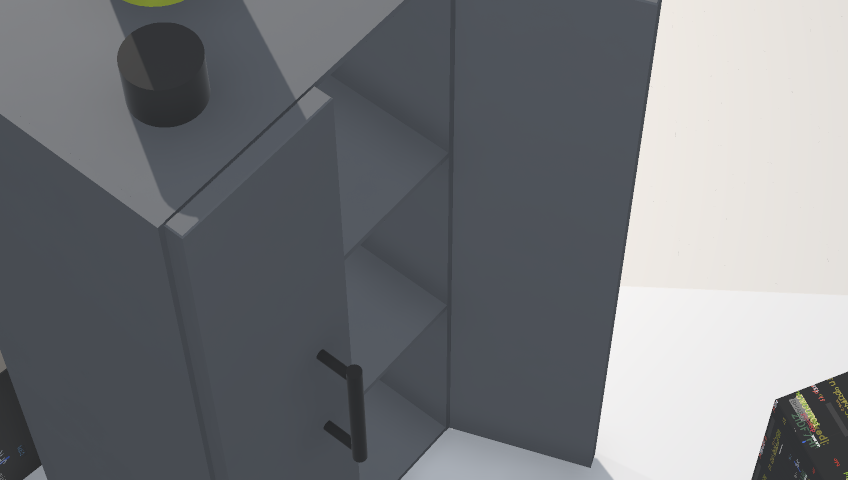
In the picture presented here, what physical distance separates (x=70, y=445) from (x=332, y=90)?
1.165 feet

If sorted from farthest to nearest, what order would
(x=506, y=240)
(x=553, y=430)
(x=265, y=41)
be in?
(x=553, y=430) → (x=506, y=240) → (x=265, y=41)

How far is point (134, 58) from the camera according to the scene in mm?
1070

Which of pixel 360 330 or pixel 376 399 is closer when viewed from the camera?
pixel 360 330

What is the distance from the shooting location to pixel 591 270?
138.1 centimetres

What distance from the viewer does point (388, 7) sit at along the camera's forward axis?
113.3 centimetres

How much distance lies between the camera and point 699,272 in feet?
8.18

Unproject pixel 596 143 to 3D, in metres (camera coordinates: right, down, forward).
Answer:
(0.111, -0.062, 1.259)

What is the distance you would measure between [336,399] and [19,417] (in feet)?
1.07

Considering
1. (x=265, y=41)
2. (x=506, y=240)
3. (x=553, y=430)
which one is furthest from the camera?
(x=553, y=430)

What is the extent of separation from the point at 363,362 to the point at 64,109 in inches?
16.69

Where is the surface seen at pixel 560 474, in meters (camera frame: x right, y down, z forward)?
(0.113, 0.195, 1.622)

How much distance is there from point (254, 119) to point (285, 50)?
52 mm

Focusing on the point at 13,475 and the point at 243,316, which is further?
the point at 13,475

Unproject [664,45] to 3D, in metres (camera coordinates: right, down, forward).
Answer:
(0.333, -0.269, 2.699)

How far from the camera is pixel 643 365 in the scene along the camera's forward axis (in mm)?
1679

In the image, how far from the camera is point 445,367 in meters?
1.56

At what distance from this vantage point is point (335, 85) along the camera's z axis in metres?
1.35

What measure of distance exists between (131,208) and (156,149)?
0.135 ft

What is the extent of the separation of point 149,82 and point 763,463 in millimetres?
644

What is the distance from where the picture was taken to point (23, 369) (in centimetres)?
142.1

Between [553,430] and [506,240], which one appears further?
[553,430]

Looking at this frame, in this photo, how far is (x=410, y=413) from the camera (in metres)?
1.65
